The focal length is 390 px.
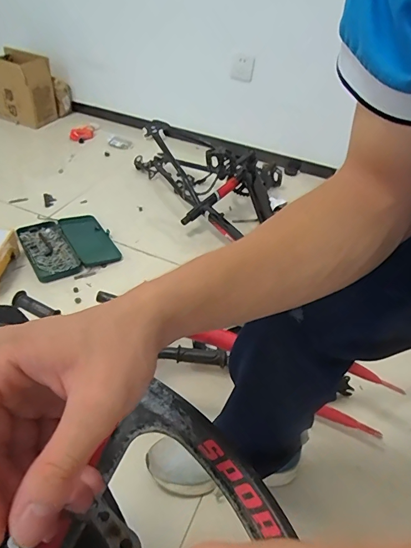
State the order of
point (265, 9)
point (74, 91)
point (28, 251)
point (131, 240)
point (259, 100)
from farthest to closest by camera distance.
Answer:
point (74, 91) > point (259, 100) > point (265, 9) > point (131, 240) > point (28, 251)

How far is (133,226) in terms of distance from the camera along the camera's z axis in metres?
1.290

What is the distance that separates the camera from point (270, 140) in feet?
5.581

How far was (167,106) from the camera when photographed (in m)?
2.179

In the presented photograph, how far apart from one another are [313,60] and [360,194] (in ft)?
5.080

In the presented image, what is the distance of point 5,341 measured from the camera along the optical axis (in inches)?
6.95

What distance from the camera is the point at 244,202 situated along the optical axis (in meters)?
1.421

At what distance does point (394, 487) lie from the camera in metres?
0.696

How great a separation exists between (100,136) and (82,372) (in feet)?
5.730

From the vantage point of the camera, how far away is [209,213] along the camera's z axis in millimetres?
1240

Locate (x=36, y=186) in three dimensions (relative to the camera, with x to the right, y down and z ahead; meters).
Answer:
(-0.733, -0.378, 1.700)

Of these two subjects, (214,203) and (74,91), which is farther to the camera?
(74,91)

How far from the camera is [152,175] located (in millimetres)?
1524

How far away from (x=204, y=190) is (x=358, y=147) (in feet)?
3.742

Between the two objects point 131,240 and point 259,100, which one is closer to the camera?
point 131,240

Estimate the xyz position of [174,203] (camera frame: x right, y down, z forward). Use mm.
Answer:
(-114, -255, 1441)

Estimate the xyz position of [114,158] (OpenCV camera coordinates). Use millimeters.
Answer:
(-374, -471, 1628)

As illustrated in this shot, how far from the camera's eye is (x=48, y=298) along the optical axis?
0.999m

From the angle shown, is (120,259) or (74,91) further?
(74,91)

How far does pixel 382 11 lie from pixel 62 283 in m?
0.948

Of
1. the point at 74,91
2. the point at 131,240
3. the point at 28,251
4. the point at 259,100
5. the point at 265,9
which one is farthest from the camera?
the point at 74,91

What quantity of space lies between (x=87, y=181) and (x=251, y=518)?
1.376 metres

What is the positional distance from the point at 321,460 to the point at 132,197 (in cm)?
104.4
